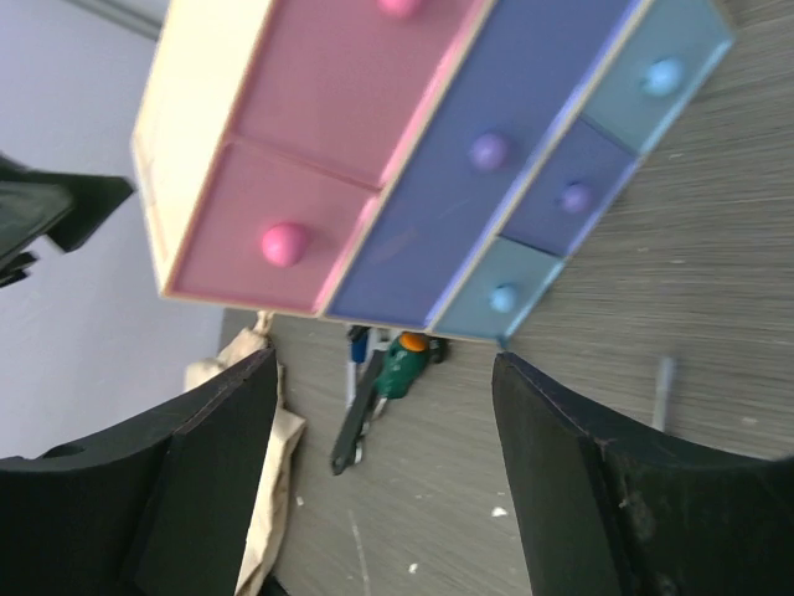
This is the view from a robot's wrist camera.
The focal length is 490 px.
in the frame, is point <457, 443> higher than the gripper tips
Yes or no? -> no
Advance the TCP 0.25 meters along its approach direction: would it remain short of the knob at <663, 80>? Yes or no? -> no
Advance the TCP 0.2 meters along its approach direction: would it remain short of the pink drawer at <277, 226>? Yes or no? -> no
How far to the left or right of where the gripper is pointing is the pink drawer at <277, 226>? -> left by 1.9 inches
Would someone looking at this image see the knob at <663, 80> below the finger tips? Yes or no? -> no
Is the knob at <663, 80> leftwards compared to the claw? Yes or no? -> no
